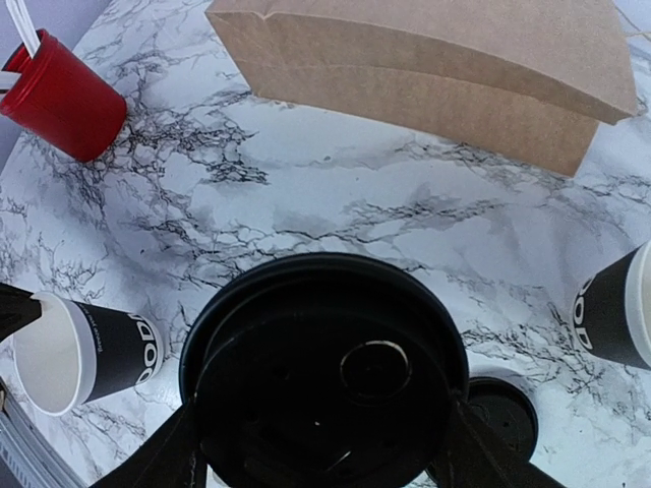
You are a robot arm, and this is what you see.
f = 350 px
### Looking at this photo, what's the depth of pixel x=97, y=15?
I'd estimate 54.4 centimeters.

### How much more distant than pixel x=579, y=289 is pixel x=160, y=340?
Around 6.2 centimeters, I think.

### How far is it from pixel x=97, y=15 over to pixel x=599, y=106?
Somewhere around 85.6 centimeters.

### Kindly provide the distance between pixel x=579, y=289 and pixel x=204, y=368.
It comes to 27.2 centimeters.

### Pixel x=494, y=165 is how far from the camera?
Around 26.3 centimeters.

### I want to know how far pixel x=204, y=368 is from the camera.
I'd say 8.2 centimeters.

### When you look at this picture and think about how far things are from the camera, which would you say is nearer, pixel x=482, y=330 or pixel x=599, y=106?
That would be pixel x=599, y=106.

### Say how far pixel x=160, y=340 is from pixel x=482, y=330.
About 26.7 centimeters.

